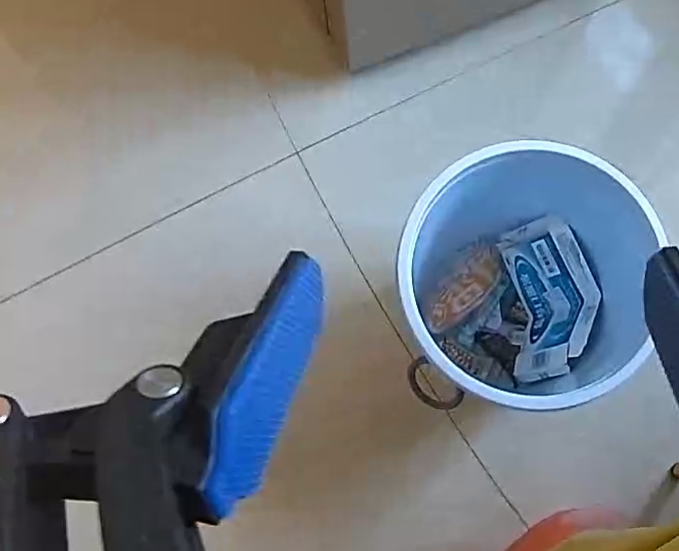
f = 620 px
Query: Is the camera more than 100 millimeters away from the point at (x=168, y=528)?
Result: No
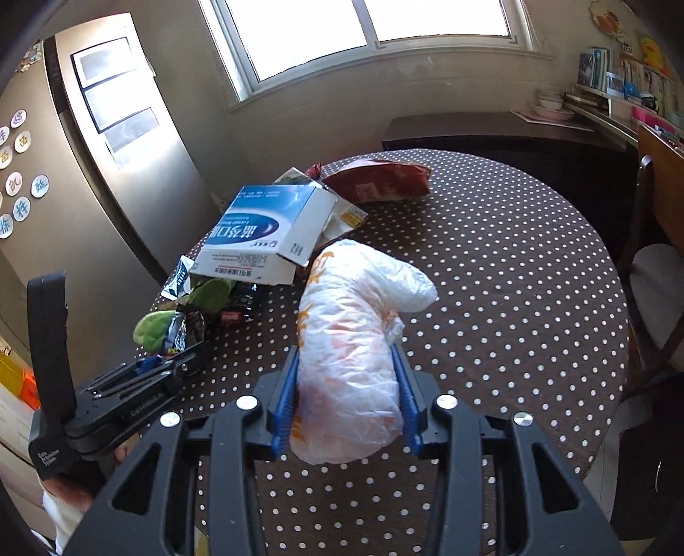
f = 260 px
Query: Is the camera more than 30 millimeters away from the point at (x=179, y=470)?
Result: Yes
